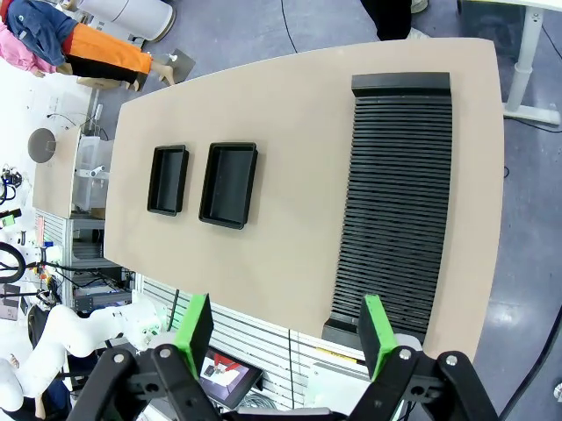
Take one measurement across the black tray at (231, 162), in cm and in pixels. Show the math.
Physical size ≈ 19.0 cm
Edges: (221, 225), (234, 143)
Size in the image = √((234 − 221)² + (225 − 143)²) = 83 px
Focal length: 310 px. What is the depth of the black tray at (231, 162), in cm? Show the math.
Distance from the camera = focal length × physical size ÷ size in the image = 310 × 19.0 ÷ 83 = 71.0 cm
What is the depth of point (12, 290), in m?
2.03
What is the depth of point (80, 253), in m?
2.12
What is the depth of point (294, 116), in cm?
63.7
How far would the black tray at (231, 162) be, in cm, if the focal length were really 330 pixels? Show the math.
Distance from the camera = focal length × physical size ÷ size in the image = 330 × 19.0 ÷ 83 = 75.5 cm
